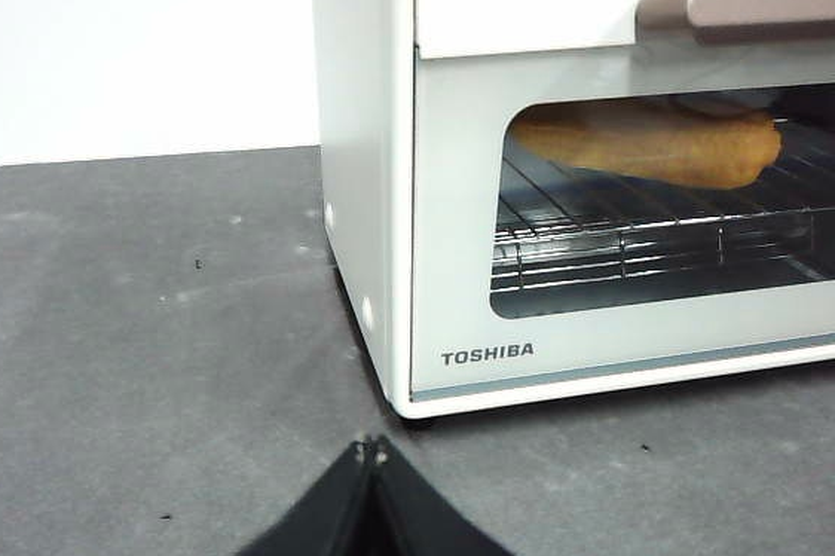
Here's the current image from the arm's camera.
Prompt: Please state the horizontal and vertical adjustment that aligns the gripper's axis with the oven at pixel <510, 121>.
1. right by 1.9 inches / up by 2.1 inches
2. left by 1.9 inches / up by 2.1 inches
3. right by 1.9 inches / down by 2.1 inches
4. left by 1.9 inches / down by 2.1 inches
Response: 1

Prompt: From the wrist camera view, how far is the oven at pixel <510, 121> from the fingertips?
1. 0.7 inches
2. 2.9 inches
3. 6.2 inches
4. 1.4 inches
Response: 3

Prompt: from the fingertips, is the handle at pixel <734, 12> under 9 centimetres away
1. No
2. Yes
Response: 1

